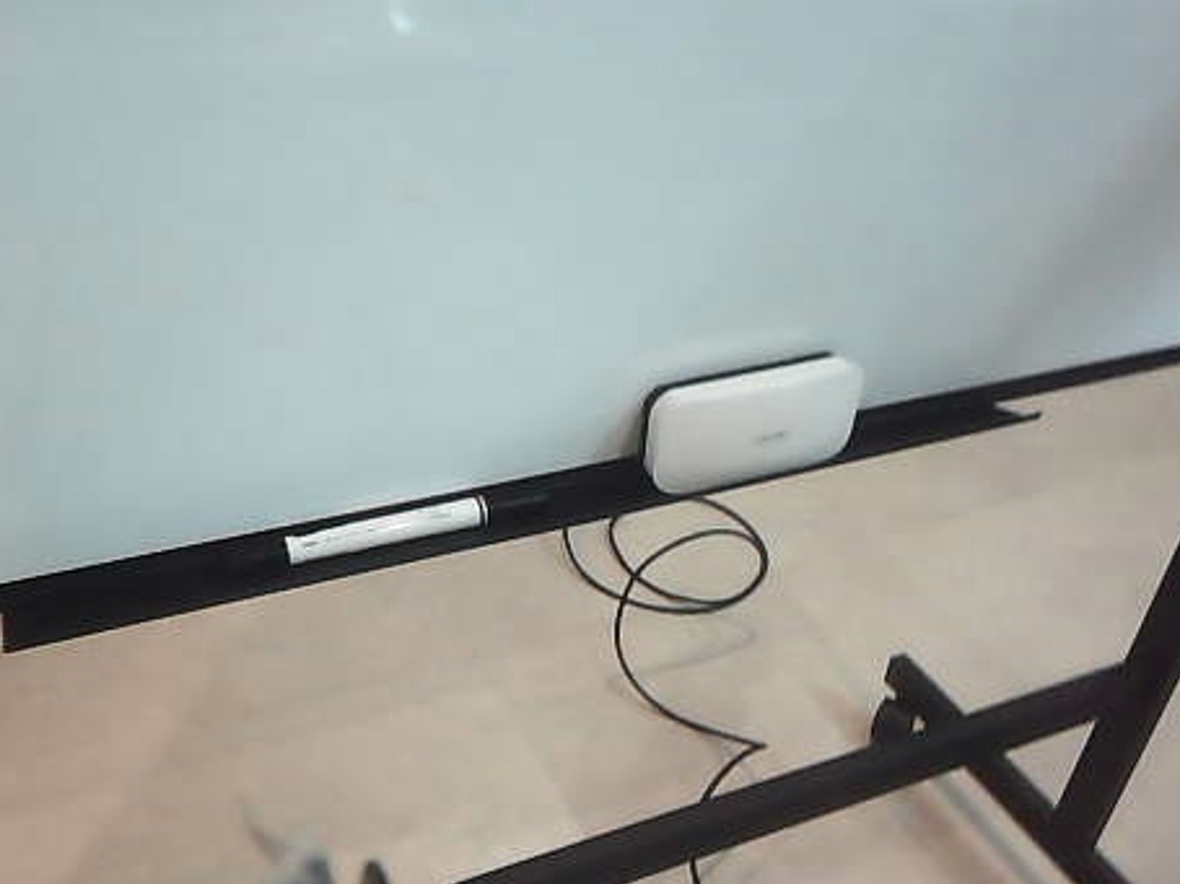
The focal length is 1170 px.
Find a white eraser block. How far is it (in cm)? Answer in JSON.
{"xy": [774, 418], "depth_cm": 64.6}
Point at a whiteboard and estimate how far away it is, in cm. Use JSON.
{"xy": [105, 185], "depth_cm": 47.3}
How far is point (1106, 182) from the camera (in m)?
0.684
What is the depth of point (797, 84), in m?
0.567
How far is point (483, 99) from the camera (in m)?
0.511
